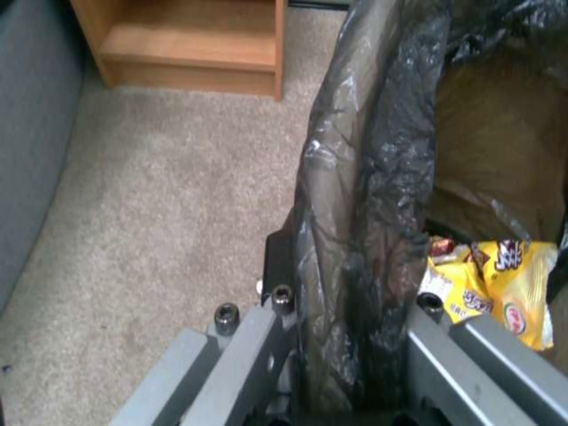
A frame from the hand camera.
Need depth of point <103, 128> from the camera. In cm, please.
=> Its depth is about 63.8 cm.
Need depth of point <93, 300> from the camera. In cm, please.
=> Its depth is about 47.5 cm.
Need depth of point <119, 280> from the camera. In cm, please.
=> Its depth is about 49.2 cm.
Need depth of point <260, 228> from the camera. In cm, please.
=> Its depth is about 54.5 cm.
